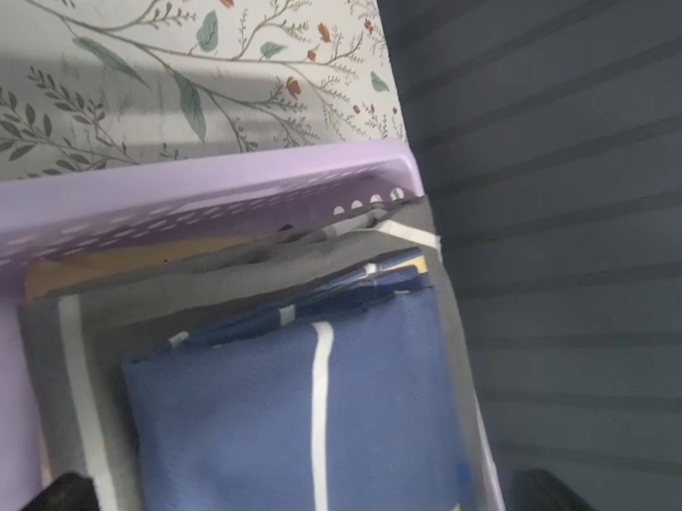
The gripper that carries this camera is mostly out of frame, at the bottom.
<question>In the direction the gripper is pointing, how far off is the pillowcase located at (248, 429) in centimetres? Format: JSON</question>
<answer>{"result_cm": 3.7}</answer>
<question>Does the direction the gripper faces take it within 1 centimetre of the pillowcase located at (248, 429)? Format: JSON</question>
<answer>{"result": false}</answer>
